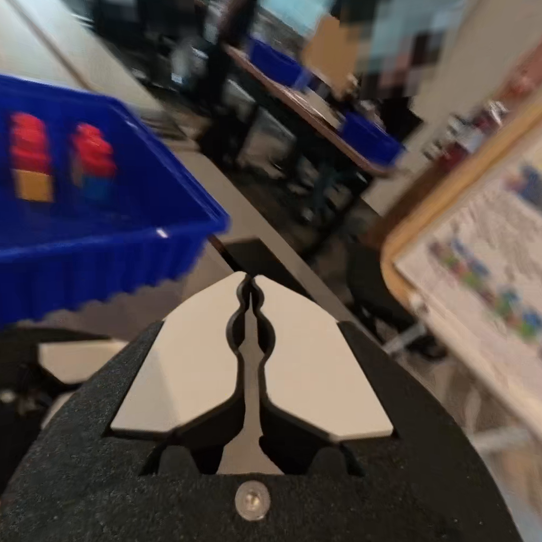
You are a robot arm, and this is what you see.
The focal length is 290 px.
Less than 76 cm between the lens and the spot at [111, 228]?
yes
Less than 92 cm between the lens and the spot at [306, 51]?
no
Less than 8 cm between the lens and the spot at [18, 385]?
no
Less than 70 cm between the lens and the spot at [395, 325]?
no
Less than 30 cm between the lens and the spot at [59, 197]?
no
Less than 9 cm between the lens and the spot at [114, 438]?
yes
